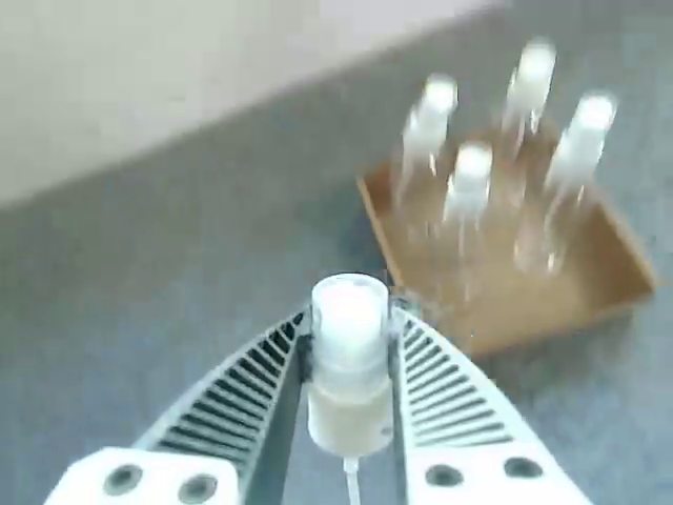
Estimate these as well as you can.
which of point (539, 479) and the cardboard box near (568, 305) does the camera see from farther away cardboard box near (568, 305)
